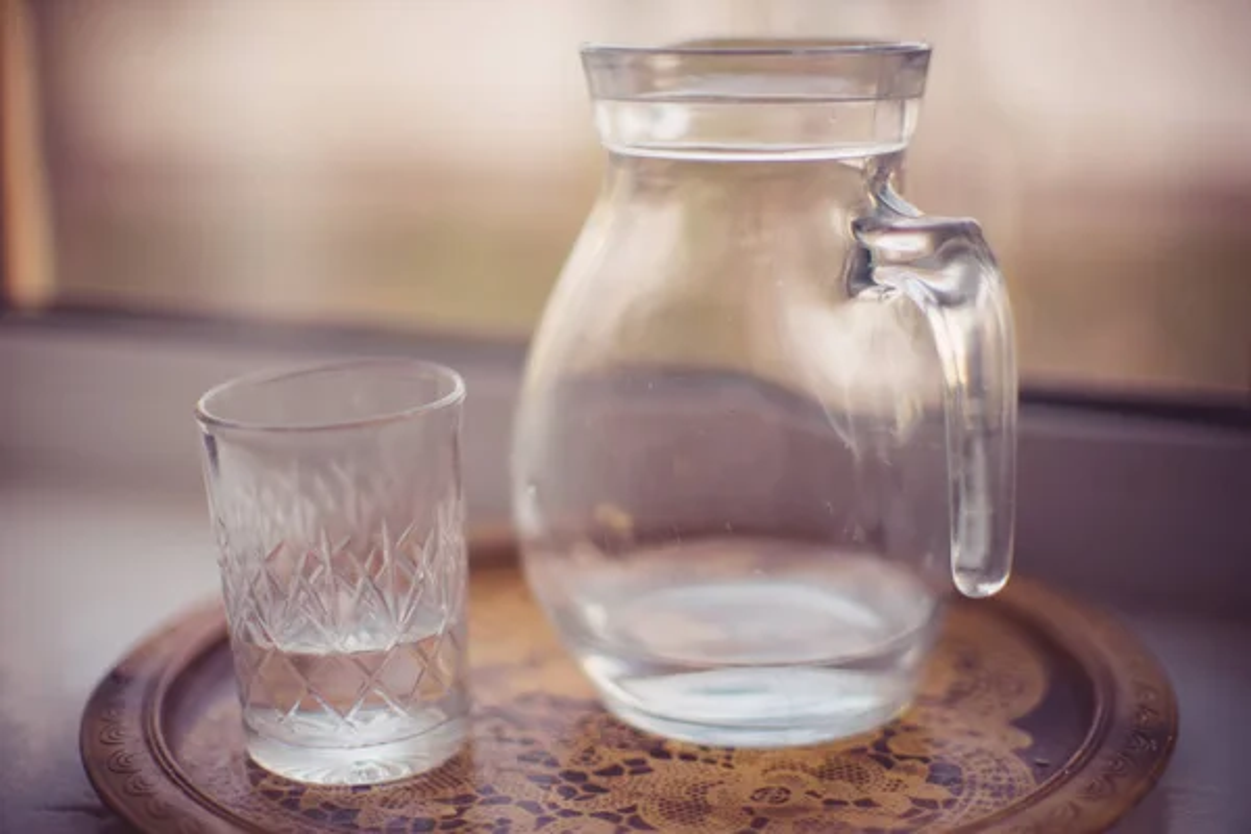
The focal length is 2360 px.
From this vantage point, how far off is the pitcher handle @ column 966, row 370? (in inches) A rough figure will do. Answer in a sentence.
The camera sees the pitcher handle @ column 966, row 370 at a depth of 25 inches.
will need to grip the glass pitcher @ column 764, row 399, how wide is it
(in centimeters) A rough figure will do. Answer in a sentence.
The glass pitcher @ column 764, row 399 is roughly 14 centimeters across.
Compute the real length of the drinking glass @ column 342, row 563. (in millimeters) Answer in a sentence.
The span of the drinking glass @ column 342, row 563 along its longest direction is 116 millimeters.
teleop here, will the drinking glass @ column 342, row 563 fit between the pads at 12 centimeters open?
Yep
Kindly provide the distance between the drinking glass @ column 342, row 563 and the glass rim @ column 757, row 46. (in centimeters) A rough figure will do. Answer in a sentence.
As the crow flies, the drinking glass @ column 342, row 563 to the glass rim @ column 757, row 46 is 20 centimeters.
